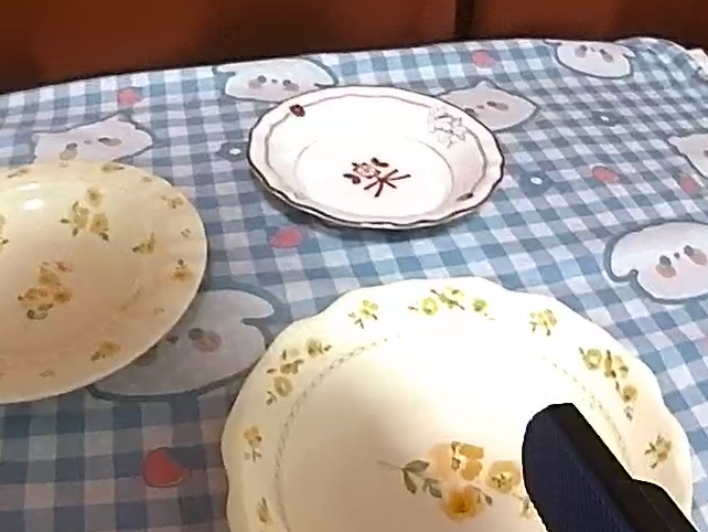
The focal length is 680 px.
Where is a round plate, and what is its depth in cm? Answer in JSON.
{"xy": [371, 157], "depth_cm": 49.4}
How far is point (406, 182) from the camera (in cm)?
47.2
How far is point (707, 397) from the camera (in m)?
0.314
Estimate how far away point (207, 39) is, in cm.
61.4
